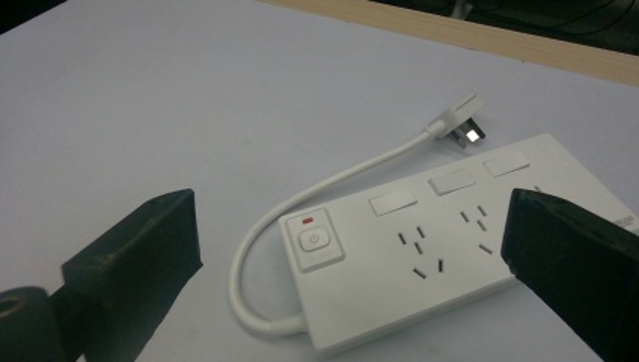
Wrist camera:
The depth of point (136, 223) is 7.2 centimeters.
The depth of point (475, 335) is 19.1 centimeters.
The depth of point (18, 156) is 30.4 centimeters.
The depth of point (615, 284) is 6.4 centimeters.
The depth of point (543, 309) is 19.7 centimeters.
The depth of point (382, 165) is 26.6 centimeters.
